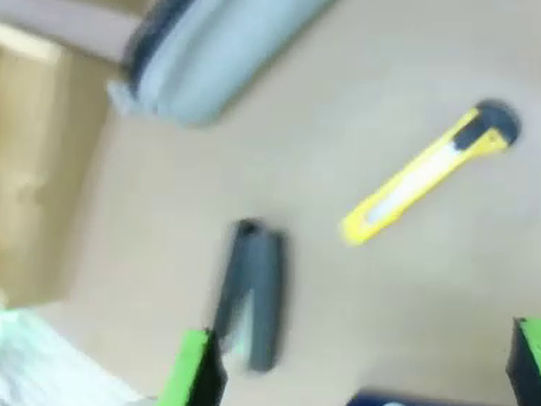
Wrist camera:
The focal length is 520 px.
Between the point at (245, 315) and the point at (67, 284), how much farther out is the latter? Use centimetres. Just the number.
10.8
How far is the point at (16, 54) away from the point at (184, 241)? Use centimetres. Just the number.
29.2
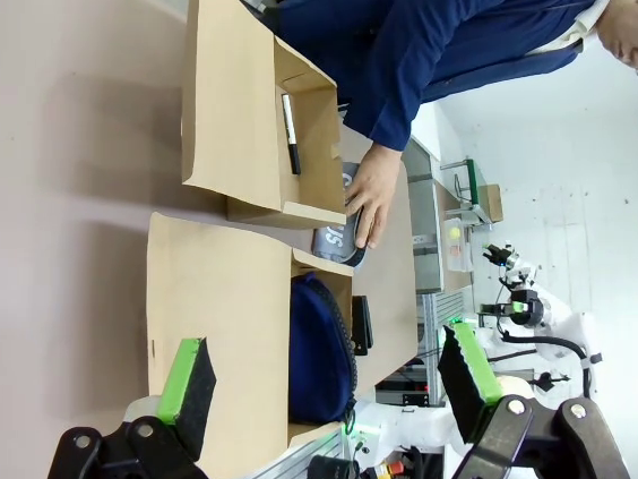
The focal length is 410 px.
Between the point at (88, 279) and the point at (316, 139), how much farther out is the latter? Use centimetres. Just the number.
33.3
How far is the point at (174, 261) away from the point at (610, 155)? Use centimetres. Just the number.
363.3
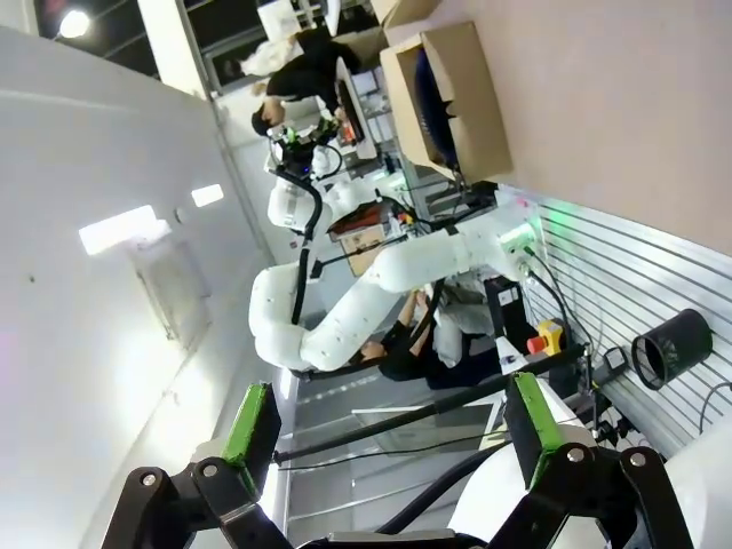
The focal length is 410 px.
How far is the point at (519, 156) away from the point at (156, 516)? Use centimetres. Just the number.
61.3
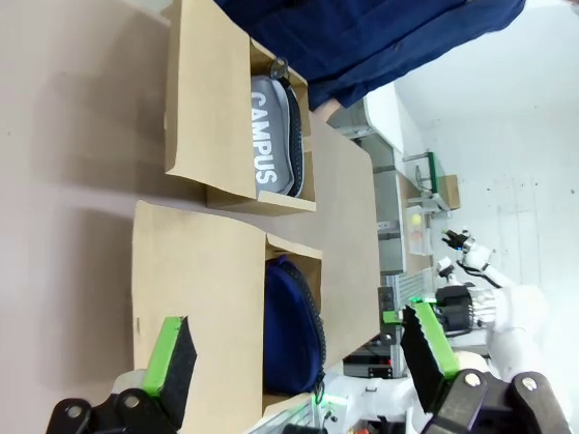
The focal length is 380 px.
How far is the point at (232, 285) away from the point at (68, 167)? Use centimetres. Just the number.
22.1
